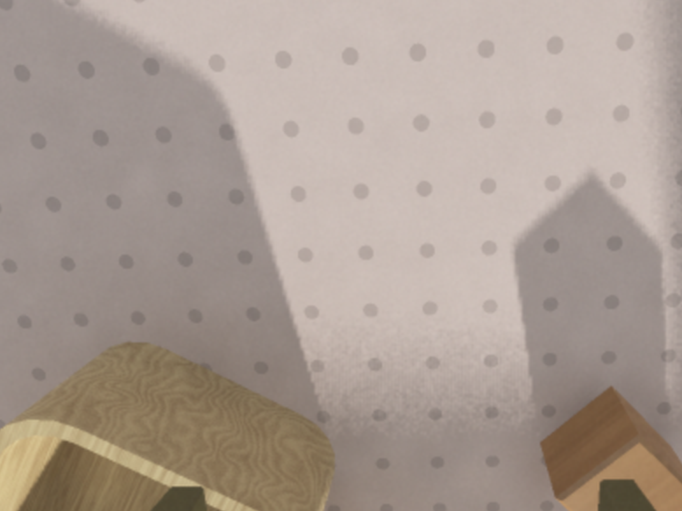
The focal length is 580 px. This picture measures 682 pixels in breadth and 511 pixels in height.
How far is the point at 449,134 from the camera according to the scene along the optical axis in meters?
0.18

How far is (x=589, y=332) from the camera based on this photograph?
19.1 centimetres

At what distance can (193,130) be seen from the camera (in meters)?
0.20

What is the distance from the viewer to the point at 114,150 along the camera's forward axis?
20.3 centimetres

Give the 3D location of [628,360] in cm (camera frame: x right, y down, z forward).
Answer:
(10.1, 3.7, 19.1)

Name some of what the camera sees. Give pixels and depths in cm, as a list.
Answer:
- block (616, 455): 16.6 cm
- bin (93, 503): 24.0 cm

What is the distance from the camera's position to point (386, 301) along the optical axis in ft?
0.66

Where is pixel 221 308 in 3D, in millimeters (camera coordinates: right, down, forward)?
(-41, 19, 212)

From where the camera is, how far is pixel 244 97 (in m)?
0.19

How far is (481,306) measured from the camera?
0.20 m

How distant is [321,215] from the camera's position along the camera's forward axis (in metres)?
0.20
